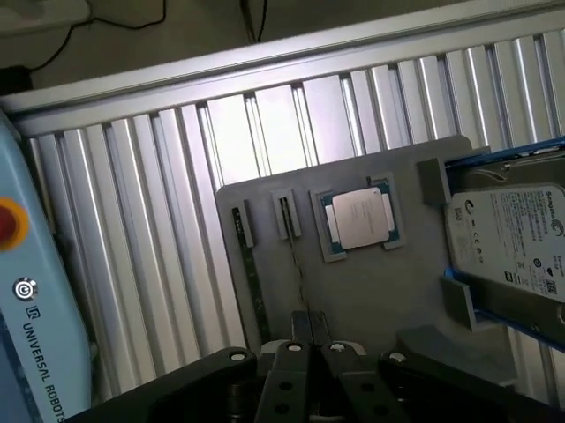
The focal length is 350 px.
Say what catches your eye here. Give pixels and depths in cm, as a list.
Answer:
- processor chip (361, 218): 26.3 cm
- hard drive (508, 238): 19.9 cm
- ram (253, 282): 27.1 cm
- grey holder plate (371, 300): 27.8 cm

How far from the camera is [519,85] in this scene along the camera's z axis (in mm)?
284

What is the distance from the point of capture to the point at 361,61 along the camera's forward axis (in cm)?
28.1

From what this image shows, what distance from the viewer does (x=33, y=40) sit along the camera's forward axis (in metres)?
1.137

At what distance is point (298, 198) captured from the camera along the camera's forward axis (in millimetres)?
276

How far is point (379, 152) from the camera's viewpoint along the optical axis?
276 mm

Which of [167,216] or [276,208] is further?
[167,216]

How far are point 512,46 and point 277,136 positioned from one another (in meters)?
0.207

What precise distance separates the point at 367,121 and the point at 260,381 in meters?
0.234

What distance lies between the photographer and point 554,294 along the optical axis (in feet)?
0.566

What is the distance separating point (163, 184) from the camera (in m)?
0.286

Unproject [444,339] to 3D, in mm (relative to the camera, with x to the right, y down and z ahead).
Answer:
(117, 90, 249)

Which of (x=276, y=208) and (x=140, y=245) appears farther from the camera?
(x=140, y=245)

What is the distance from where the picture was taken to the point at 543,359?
0.942 ft

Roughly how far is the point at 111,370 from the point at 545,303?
312 mm

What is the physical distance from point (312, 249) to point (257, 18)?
3.419 ft

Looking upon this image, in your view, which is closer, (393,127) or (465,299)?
(465,299)

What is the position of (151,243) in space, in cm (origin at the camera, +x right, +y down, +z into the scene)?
(-10.8, 2.3, 28.6)
